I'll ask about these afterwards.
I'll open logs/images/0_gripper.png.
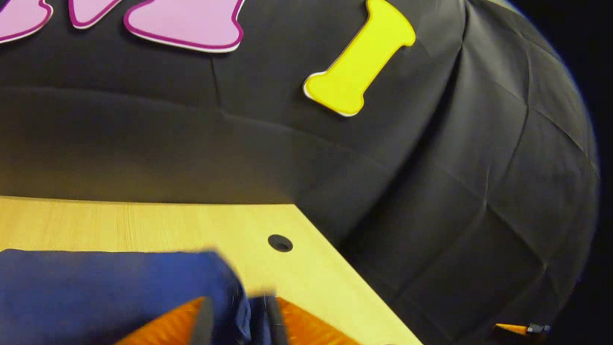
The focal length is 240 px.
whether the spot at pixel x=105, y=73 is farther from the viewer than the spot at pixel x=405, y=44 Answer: No
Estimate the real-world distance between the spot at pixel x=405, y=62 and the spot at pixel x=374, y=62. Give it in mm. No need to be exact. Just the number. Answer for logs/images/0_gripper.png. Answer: 115
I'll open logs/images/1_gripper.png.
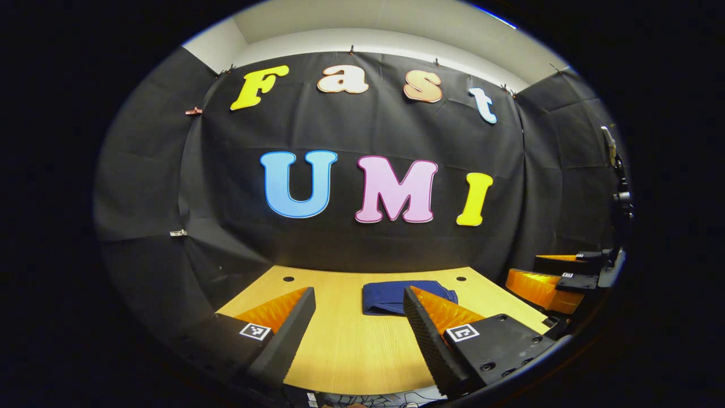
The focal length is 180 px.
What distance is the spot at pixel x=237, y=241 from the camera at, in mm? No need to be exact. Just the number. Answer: 776
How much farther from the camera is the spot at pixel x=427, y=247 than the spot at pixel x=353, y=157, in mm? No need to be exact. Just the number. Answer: 135
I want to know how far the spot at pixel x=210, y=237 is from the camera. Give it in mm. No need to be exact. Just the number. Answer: 689
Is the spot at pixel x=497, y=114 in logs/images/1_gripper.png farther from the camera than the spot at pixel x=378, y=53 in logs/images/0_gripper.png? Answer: Yes
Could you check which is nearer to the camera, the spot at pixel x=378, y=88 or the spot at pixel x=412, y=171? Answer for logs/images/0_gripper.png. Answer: spot at pixel x=378, y=88
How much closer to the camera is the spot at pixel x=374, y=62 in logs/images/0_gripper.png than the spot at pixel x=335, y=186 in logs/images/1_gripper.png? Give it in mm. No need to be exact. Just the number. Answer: 328
